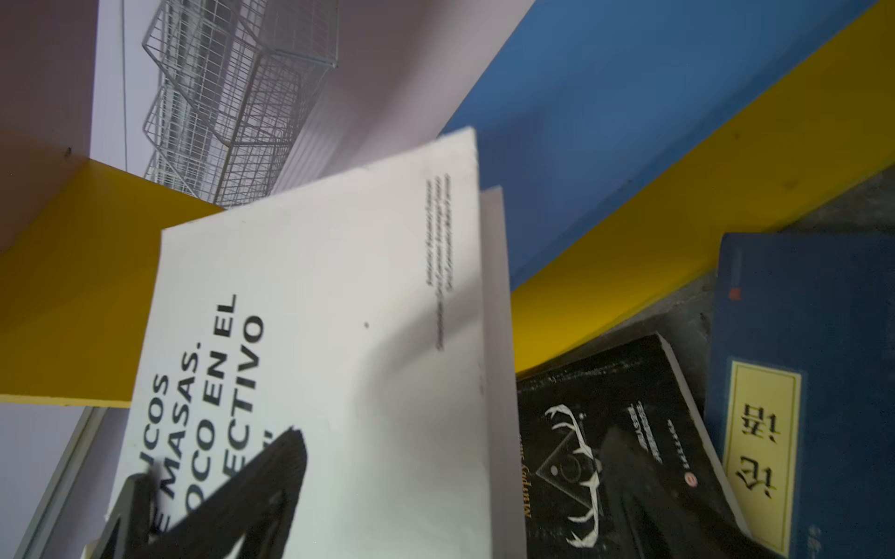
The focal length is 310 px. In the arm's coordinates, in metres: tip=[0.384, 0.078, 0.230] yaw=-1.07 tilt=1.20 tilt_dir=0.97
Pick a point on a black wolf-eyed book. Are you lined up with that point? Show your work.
Black wolf-eyed book: pixel (626, 389)
Going straight down, the gripper lands at: (671, 453)
Offset right in the picture: about -0.019 m
Offset up in the picture: about 0.040 m
Picture right, in the arm's axes = (cos(yaw), sin(yaw)) = (cos(-1.07), sin(-1.07)) = (0.480, -0.877)
Picture up, in the arm's axes = (-sin(yaw), cos(yaw)) = (0.877, 0.480)
Move = offset right * picture right + offset up * picture up = -0.019 * (0.480, -0.877) + 0.040 * (0.877, 0.480) = (0.026, 0.036) m
Target = tip + move = (0.384, 0.078) + (0.026, 0.036) = (0.410, 0.114) m
Length of the move = sqrt(0.026^2 + 0.036^2) = 0.044 m
Lined up (within 0.02 m)? 0.044 >= 0.02, so no
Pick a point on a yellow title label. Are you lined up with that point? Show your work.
Yellow title label: pixel (766, 391)
Going straight down, the gripper lands at: (671, 453)
Offset right in the picture: about 0.057 m
Offset up in the picture: about 0.028 m
Picture right, in the arm's axes = (cos(yaw), sin(yaw)) = (cos(-1.07), sin(-1.07)) = (0.480, -0.877)
Picture up, in the arm's axes = (-sin(yaw), cos(yaw)) = (0.877, 0.480)
Move = offset right * picture right + offset up * picture up = 0.057 * (0.480, -0.877) + 0.028 * (0.877, 0.480) = (0.052, -0.037) m
Target = tip + move = (0.384, 0.078) + (0.052, -0.037) = (0.436, 0.041) m
Length of the move = sqrt(0.052^2 + (-0.037)^2) = 0.064 m
Lined up (within 0.02 m)? 0.064 >= 0.02, so no
